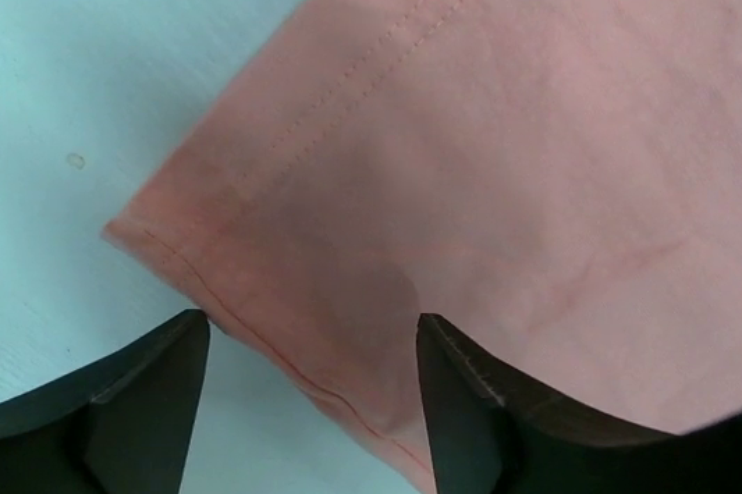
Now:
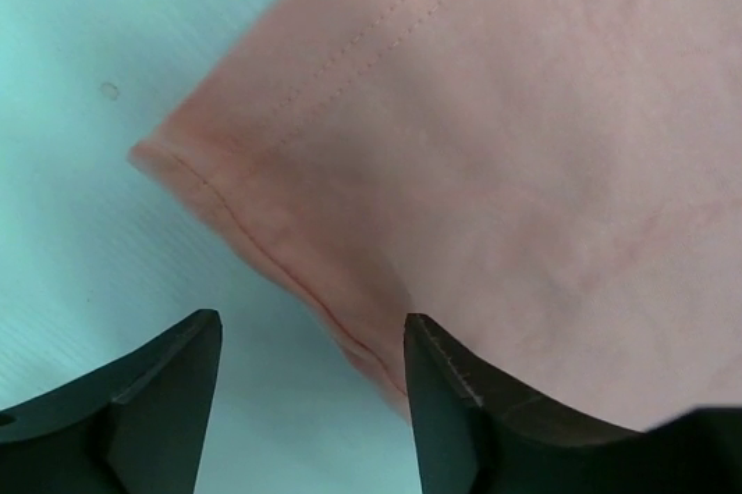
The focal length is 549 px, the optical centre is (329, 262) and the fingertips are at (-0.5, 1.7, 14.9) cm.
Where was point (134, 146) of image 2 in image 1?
[106, 225]
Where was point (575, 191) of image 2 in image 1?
[513, 243]
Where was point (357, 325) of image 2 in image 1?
[321, 376]
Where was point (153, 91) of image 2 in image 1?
[122, 169]
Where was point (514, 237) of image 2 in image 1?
[462, 286]
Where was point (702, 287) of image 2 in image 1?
[640, 326]
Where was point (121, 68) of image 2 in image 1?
[88, 140]
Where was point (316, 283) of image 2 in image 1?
[281, 340]
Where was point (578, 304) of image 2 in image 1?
[526, 345]
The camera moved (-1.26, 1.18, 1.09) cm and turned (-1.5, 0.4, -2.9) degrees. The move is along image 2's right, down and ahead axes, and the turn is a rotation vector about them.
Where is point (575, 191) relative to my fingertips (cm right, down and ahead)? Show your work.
In image 1: (513, 243)
Lens distortion: small
With the camera's turn undone = (513, 243) rotated by (1.5, -0.4, 2.9) degrees = (510, 238)
Disparity in x = 510 − 575 = -65 px
Pixels from centre = 510 − 329 = 181 px
Depth = (focal length × move right − pixels from centre × move ahead) / disparity = (549 × (-1.26) − 181 × 1.09) / (-65) = (-691.74 − 197.29) / (-65) = -889.03 / (-65) = 13.7 cm
Right of the camera = (x − centre x) × depth / focal length = (575 − 329) × 13.7 / 549 = 6.1 cm
Down from the camera = (y − centre y) × depth / focal length = (191 − 262) × 13.7 / 549 = -1.8 cm
From the fingertips = (right, down, depth) − fingertips = (6.1, -1.8, 13.7) − (-0.5, 1.7, 14.9) = (6.6, -3.5, -1.2) cm
Between the fingers? no
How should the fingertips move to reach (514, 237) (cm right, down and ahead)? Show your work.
In image 1: (462, 286)
Lens distortion: small
With the camera's turn undone = (462, 286) rotated by (1.5, -0.4, 2.9) degrees = (457, 278)
Disparity in x = 457 − 514 = -57 px
Pixels from centre = 457 − 329 = 128 px
Depth = (focal length × move right − pixels from centre × move ahead) / disparity = (549 × (-1.26) − 128 × 1.09) / (-57) = (-691.74 − 139.52) / (-57) = -831.26 / (-57) = 14.6 cm
Right of the camera = (x − centre x) × depth / focal length = (514 − 329) × 14.6 / 549 = 4.9 cm
Down from the camera = (y − centre y) × depth / focal length = (237 − 262) × 14.6 / 549 = -0.7 cm
From the fingertips = (right, down, depth) − fingertips = (4.9, -0.7, 14.6) − (-0.5, 1.7, 14.9) = (5.4, -2.4, -0.3) cm
Between the fingers? no
